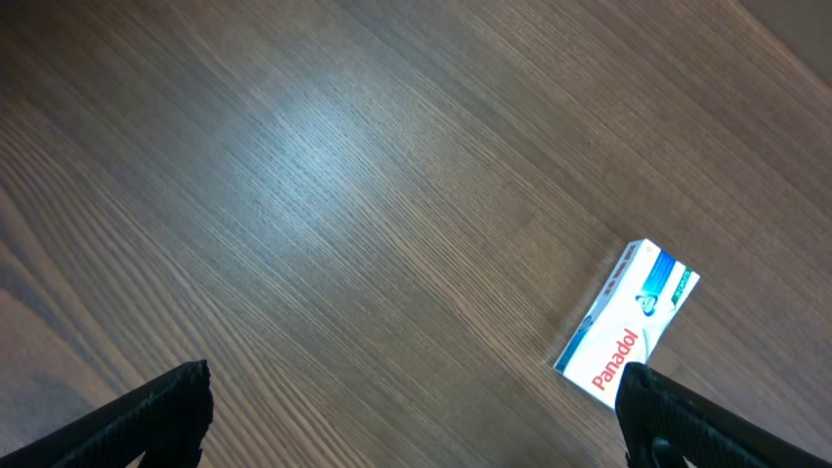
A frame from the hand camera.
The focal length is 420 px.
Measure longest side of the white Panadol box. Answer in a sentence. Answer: Lengthwise, the white Panadol box comes in at around 11.8 cm.
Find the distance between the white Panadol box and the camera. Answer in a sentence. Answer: The distance between the lens and the white Panadol box is 30.9 cm.
